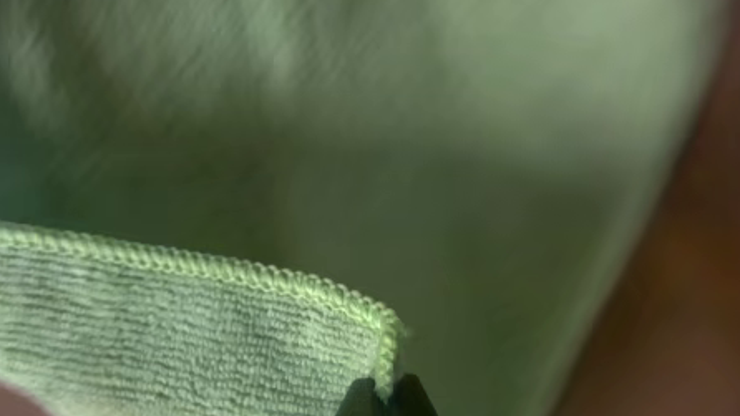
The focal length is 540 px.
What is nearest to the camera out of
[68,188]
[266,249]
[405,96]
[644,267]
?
[644,267]

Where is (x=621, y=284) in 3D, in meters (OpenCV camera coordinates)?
(0.093, 0.028, 0.196)

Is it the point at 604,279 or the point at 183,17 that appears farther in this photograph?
the point at 183,17

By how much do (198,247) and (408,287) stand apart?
0.334 feet

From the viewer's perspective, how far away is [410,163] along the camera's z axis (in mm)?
218

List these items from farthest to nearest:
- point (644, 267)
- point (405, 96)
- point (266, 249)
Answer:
1. point (266, 249)
2. point (405, 96)
3. point (644, 267)

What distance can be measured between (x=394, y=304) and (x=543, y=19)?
12.4 cm

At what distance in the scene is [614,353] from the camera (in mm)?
195

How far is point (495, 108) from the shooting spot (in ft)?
0.681

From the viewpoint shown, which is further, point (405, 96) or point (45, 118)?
point (45, 118)

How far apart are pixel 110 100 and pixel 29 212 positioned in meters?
0.071

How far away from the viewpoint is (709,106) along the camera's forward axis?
7.64 inches

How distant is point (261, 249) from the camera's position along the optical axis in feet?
0.794

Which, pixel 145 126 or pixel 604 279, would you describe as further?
pixel 145 126

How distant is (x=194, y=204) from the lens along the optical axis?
0.828ft

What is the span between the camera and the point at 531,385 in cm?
20.2

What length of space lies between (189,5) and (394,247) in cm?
14.9

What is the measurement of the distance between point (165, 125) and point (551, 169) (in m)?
0.177

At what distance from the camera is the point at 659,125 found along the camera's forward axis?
0.193m

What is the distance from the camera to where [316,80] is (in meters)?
0.234

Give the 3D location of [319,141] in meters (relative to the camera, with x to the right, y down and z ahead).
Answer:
(-0.022, -0.029, 0.234)

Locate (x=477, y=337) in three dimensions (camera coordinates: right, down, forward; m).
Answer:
(0.042, 0.050, 0.208)

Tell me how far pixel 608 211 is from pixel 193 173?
7.11 inches
